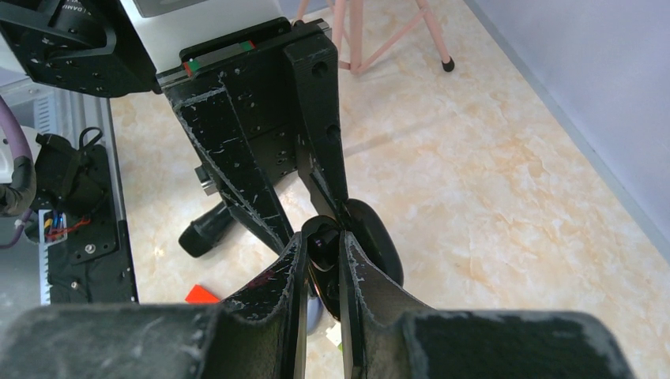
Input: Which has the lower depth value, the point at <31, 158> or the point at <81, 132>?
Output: Should be the point at <31, 158>.
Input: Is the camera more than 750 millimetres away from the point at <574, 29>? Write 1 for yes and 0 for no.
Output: 0
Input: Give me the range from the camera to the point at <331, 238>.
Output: Roughly 143 millimetres from the viewpoint.
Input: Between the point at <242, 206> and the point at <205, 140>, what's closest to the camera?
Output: The point at <205, 140>, by the look of it.
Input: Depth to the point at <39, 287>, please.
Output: It's roughly 493 millimetres from the lens.
